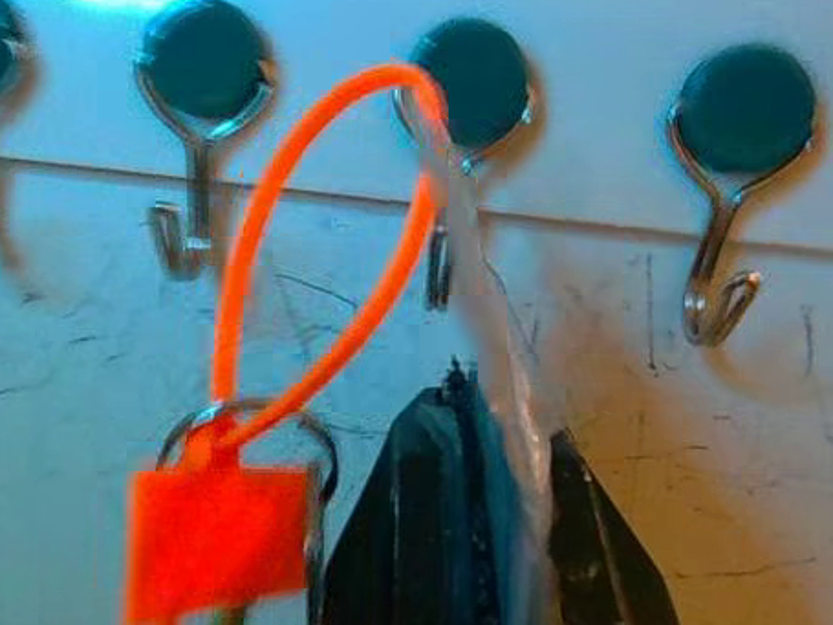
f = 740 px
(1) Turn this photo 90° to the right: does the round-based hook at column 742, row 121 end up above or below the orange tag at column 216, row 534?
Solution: below
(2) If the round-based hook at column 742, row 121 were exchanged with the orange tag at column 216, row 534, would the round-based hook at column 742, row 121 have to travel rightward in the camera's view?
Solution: no
